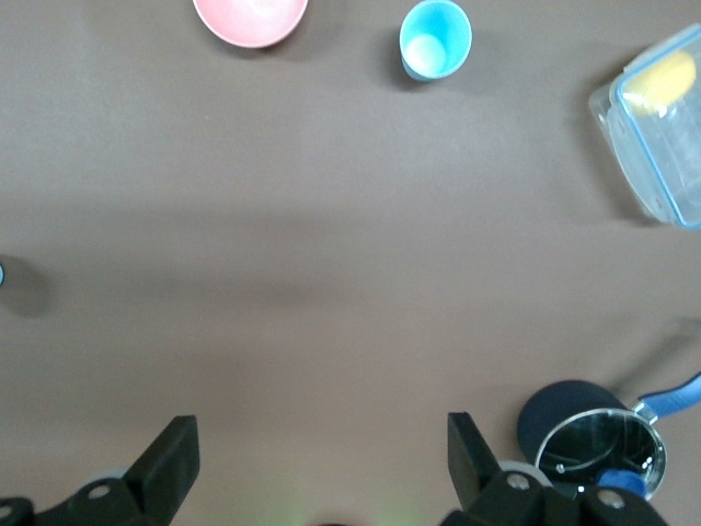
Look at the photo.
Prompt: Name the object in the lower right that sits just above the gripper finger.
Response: a saucepan with a glass lid

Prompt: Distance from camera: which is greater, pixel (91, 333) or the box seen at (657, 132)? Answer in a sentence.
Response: It's pixel (91, 333).

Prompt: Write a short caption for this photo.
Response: Kitchenware on a plain surface, seen past a robot gripper

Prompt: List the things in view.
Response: pink bowl, blue cup, clear container with a yellow item, saucepan, black gripper

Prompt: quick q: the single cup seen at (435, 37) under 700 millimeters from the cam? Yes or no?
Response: Yes

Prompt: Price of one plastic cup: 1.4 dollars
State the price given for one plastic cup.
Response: 1.4 dollars

